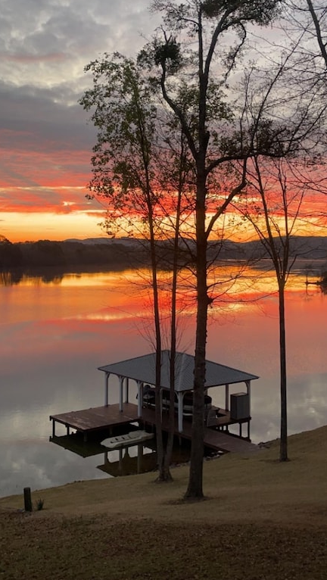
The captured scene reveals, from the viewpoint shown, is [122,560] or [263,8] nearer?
[122,560]

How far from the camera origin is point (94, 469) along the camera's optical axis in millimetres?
23522

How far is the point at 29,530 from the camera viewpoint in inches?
426

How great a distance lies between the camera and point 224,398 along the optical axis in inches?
1325

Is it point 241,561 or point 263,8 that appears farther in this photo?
point 263,8

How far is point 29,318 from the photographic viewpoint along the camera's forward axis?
67.2 metres

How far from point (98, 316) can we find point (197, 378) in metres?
57.7

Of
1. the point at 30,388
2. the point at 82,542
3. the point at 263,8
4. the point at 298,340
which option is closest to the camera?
the point at 82,542

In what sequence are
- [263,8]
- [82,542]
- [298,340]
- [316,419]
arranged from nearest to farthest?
1. [82,542]
2. [263,8]
3. [316,419]
4. [298,340]

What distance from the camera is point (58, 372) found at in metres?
40.3

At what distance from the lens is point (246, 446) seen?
2370cm

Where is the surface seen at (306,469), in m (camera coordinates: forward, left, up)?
(16.66, -4.10, -5.14)

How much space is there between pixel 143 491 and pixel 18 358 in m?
30.6

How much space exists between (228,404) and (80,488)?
1385cm

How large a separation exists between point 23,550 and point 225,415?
2009cm

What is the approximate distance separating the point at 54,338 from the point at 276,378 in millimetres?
23977

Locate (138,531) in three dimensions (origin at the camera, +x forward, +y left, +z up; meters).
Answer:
(9.34, 0.41, -3.90)

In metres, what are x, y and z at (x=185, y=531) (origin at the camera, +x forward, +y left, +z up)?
(9.01, -0.35, -3.75)

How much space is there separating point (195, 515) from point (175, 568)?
137 inches

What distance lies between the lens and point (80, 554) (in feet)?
27.4

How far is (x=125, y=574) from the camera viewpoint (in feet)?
23.6

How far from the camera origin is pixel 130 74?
16.6 m

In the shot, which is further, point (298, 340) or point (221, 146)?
point (298, 340)
